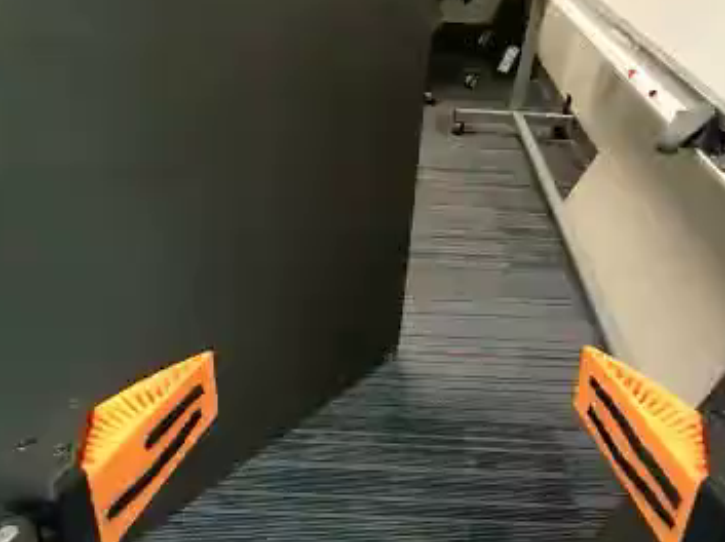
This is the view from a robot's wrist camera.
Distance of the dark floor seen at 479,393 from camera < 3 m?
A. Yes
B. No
A. Yes
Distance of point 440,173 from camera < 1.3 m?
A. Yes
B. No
B. No
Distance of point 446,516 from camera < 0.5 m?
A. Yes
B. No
B. No
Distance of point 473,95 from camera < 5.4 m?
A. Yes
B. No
A. Yes
